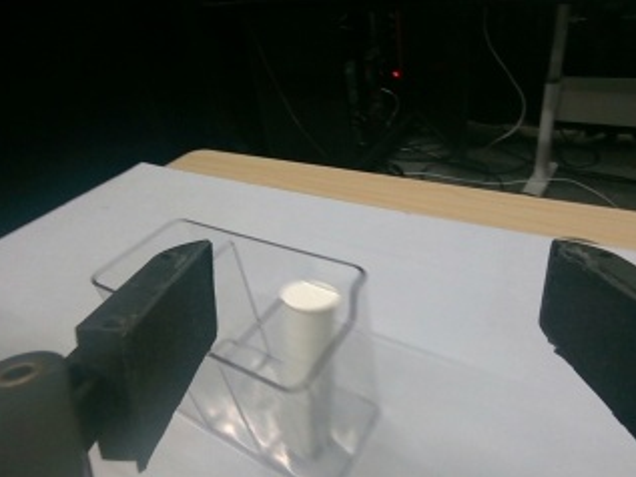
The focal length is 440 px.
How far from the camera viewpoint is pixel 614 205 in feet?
4.50

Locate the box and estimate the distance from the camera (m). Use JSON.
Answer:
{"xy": [243, 297], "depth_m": 0.253}

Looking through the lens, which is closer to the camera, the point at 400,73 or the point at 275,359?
the point at 275,359

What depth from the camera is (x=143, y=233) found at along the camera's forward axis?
450mm

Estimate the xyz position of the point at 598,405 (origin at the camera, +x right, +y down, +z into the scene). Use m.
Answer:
(0.148, 0.088, 0.221)

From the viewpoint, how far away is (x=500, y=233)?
35.3cm

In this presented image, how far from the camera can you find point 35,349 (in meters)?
0.33

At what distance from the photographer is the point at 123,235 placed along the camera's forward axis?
45.5 centimetres

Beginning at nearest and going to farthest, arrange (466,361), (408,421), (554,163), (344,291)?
1. (344,291)
2. (408,421)
3. (466,361)
4. (554,163)

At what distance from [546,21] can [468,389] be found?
5.393 feet

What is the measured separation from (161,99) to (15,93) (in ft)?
1.24

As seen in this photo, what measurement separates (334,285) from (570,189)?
1.57 meters

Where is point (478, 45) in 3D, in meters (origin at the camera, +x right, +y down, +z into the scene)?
(0.610, -0.734, 1.618)

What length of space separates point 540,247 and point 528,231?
0.06 metres

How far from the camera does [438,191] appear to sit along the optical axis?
464 millimetres

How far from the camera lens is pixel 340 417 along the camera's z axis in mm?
230

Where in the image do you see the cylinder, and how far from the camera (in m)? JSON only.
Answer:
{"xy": [305, 317], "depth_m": 0.201}

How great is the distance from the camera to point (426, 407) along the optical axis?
23.7cm

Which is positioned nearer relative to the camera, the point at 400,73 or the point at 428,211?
the point at 428,211
